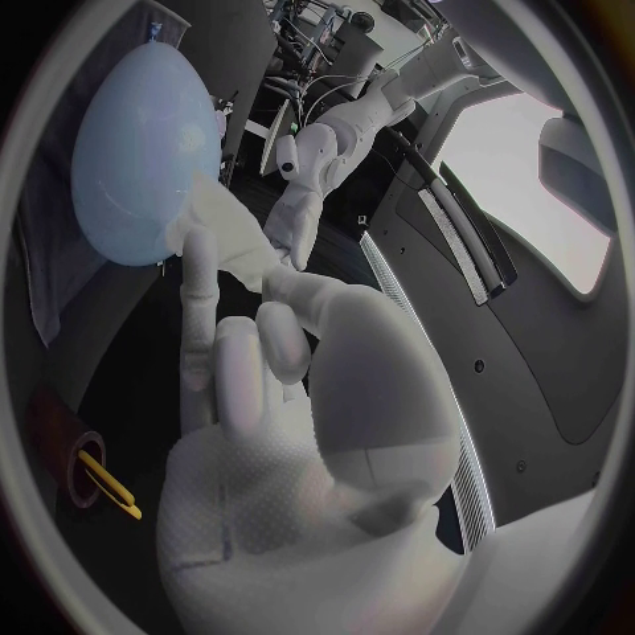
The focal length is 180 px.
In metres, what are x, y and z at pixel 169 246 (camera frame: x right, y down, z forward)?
(-0.139, -0.055, 0.135)

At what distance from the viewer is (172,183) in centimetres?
10.2

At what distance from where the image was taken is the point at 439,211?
1.439 feet

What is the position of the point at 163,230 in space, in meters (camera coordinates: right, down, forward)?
(-0.132, -0.062, 0.117)

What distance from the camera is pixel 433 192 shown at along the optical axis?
454 mm

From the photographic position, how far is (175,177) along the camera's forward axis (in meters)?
0.10

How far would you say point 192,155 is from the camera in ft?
0.35

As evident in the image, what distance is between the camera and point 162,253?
0.438ft

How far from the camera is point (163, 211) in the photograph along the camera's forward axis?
107 mm

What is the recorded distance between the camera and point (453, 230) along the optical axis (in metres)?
0.41

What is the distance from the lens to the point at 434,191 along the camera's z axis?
44.8 centimetres

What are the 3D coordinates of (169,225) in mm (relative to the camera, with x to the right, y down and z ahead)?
(-127, -66, 120)
